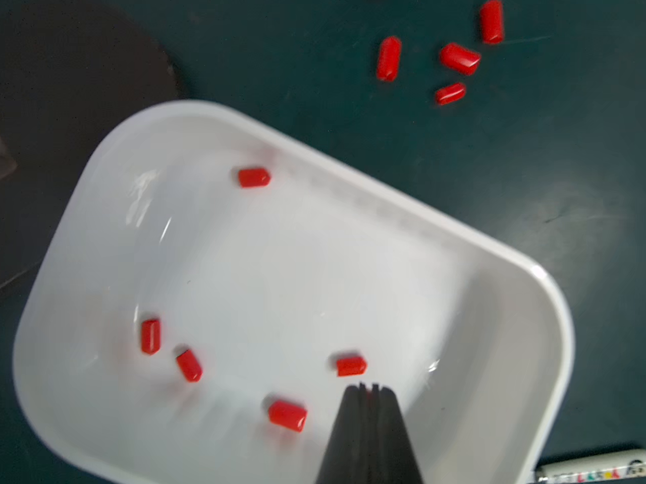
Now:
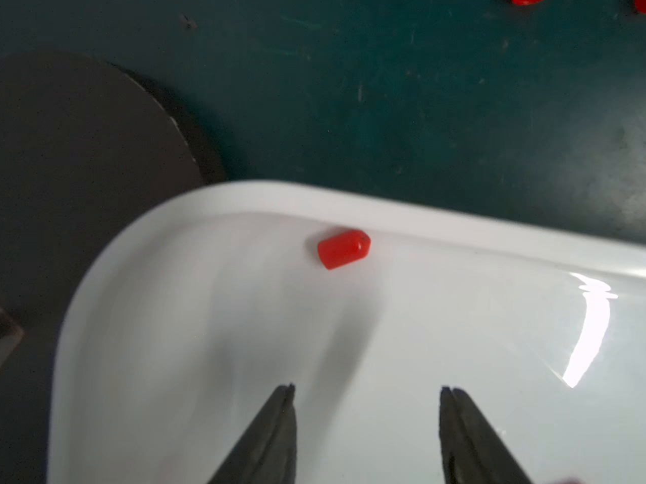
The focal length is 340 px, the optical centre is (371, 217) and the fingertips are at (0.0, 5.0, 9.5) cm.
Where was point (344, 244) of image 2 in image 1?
[254, 175]
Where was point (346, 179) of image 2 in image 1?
[276, 127]
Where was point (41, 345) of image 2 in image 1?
[27, 184]
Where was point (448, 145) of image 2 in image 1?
[330, 138]
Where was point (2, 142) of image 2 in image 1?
[44, 44]
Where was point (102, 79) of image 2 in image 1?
[131, 31]
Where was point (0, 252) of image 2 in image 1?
[19, 112]
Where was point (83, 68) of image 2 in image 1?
[121, 20]
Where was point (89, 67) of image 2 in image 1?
[125, 21]
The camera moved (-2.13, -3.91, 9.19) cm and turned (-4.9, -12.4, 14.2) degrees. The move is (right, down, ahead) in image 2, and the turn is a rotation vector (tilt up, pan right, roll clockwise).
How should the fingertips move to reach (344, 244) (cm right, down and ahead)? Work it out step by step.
Same point in image 1: (254, 175)
Lens distortion: small
Without the rotation = (254, 175) rotated by (4.9, 12.4, -14.2) degrees = (320, 168)
Parallax in y = 168 − 244 = -76 px
Pixels from centre = 168 − 217 = -49 px
Depth = (focal length × move down − pixels from centre × move ahead) ÷ parallax = (340 × (-3.91) − (-49) × 9.19) ÷ (-76) = (-1329.4 − (-450.31)) ÷ (-76) = -879.09 ÷ (-76) = 11.6 cm
Right of the camera = (x − centre x) × depth ÷ focal length = (344 − 371) × 11.6 ÷ 340 = -0.9 cm
Down from the camera = (y − centre y) × depth ÷ focal length = (244 − 217) × 11.6 ÷ 340 = 0.9 cm
From the fingertips = (right, down, depth) − fingertips = (-0.9, 0.9, 11.6) − (0.0, 5.0, 9.5) = (-0.9, -4.1, 2.1) cm
Would the fingertips close on that exact spot? no
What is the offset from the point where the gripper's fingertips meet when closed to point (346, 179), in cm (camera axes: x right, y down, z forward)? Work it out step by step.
Same point in image 1: (276, 127)
Lens distortion: small, but non-square pixels can throw off triangulation
Estimated depth ≈ 12.5 cm
Right of the camera = (x − centre x) × depth ÷ focal length = (346 − 371) × 12.5 ÷ 340 = -0.9 cm
Down from the camera = (y − centre y) × depth ÷ focal length = (179 − 217) × 12.5 ÷ 340 = -1.4 cm
From the fingertips = (right, down, depth) − fingertips = (-0.9, -1.4, 12.5) − (0.0, 5.0, 9.5) = (-0.9, -6.4, 3.0) cm
Would the fingertips close on that exact spot? no
